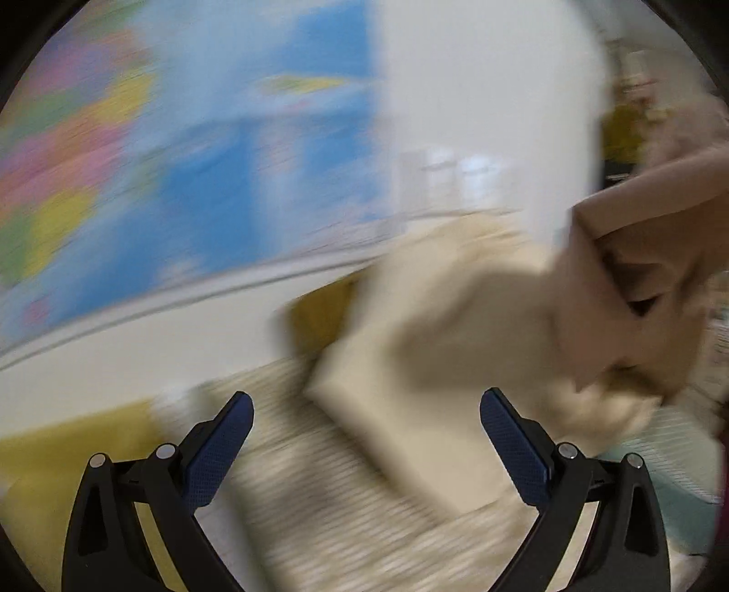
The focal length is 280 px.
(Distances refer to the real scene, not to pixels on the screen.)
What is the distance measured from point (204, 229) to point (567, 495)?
0.906ft

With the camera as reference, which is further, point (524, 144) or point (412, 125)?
point (524, 144)

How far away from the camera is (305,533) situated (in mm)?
158

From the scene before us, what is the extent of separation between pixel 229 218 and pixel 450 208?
26.7cm

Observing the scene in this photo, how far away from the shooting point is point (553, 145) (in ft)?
1.477

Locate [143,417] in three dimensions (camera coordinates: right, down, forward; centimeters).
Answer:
(-23.0, 11.2, 20.7)

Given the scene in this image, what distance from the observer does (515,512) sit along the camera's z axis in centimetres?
13.6

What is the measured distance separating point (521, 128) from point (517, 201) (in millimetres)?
148

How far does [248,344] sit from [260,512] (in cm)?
16.4

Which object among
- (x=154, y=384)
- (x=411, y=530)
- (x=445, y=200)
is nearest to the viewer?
(x=411, y=530)

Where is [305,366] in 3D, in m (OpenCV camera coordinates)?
(-0.065, 0.062, 0.299)

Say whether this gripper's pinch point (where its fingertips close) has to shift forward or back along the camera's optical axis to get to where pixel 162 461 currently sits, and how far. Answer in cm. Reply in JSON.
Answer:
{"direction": "back", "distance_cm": 7.5}

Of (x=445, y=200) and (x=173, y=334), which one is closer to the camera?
(x=173, y=334)

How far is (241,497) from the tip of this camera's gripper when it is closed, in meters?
0.167

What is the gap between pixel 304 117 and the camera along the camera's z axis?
213 millimetres

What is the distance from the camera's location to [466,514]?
0.464ft

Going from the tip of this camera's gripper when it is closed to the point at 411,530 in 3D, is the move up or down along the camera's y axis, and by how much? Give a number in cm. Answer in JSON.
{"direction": "down", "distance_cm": 13.1}

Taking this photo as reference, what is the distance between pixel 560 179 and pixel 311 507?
765mm

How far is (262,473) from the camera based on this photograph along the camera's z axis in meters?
0.203

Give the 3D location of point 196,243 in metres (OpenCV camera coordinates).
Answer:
(-0.147, -0.058, 0.209)

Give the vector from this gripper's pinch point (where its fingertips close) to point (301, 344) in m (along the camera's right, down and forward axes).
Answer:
(-0.069, 0.003, 0.169)

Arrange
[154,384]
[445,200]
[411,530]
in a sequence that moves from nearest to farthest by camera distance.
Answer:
1. [411,530]
2. [154,384]
3. [445,200]

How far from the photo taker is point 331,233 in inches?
10.82

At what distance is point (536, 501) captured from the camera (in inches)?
2.14

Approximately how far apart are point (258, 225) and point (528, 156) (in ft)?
1.609

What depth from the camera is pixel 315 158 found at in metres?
0.236

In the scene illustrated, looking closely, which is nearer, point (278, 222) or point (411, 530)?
point (411, 530)
